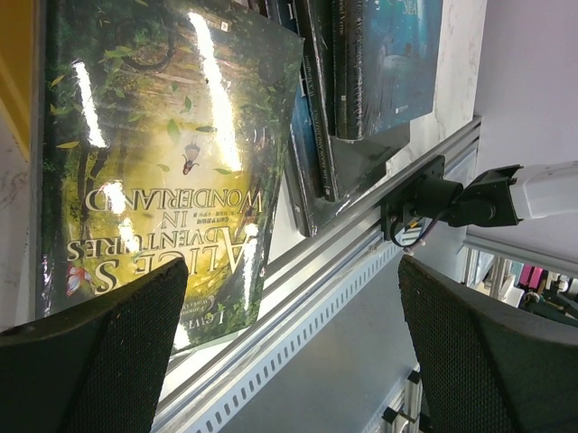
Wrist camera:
Operator: Please tell me the depth of the point at <14, 44> as seen from the camera.
Robot: 15.9 cm.
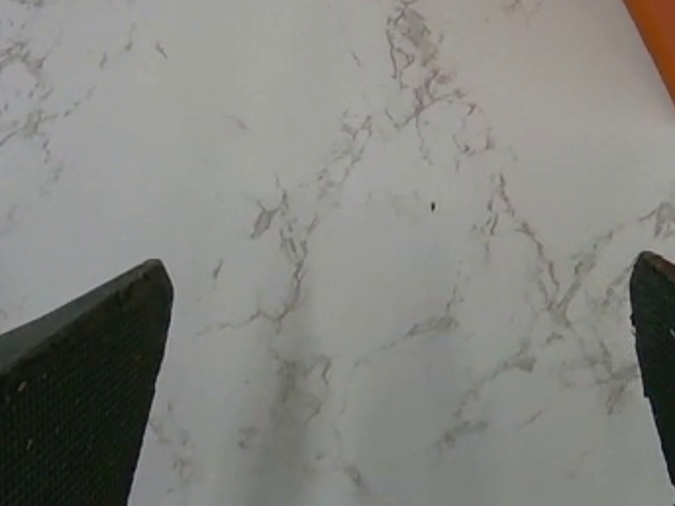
Operator: Please tell me the depth of the point at <570, 230> as seen from the camera.
Robot: 25.6 cm.
